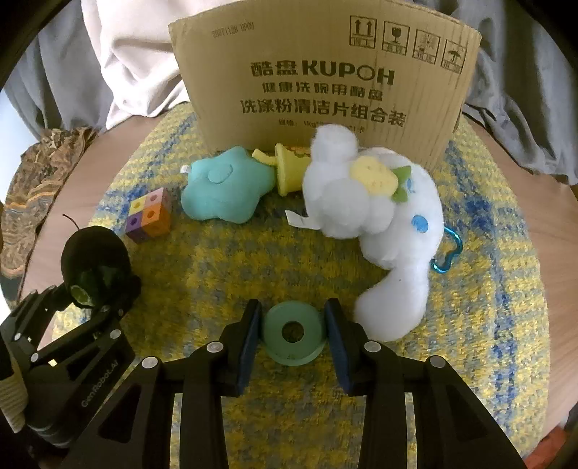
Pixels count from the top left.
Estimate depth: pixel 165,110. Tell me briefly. I'd estimate 32.4 centimeters.
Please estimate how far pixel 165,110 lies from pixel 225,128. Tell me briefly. Around 28.3 centimeters.
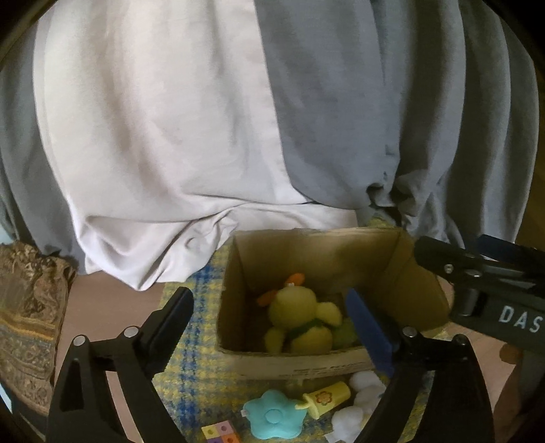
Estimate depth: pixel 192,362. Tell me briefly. I'd estimate 26.1 centimeters.
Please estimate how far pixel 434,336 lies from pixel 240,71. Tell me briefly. Around 43.2 centimeters.
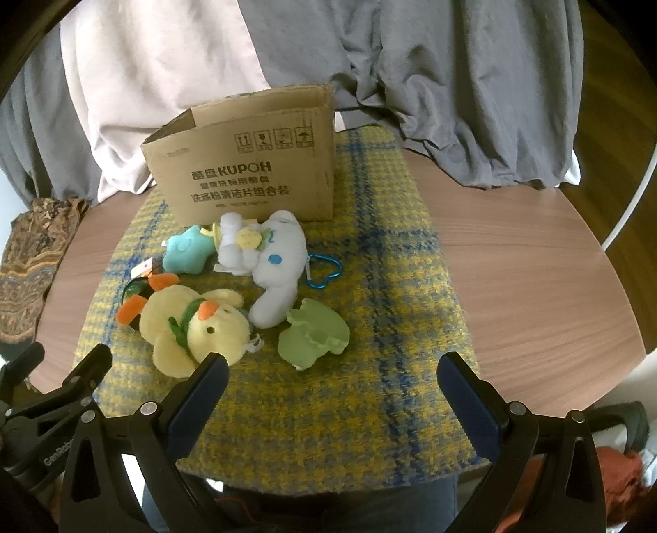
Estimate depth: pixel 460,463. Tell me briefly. I'd estimate 15.5 centimeters.
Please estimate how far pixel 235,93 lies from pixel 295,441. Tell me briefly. Around 59.5 centimeters.
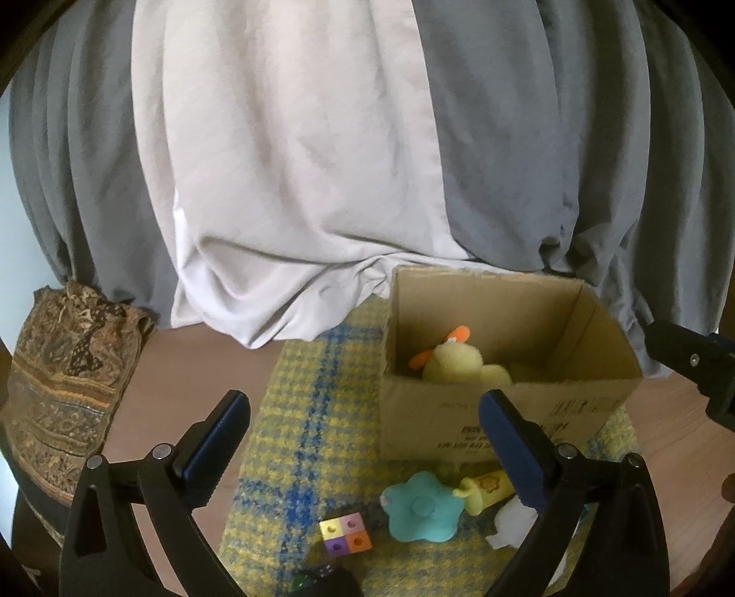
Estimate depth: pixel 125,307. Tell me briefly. I'd estimate 46.2 centimeters.
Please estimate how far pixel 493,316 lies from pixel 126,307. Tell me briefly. Around 70.0 centimeters.
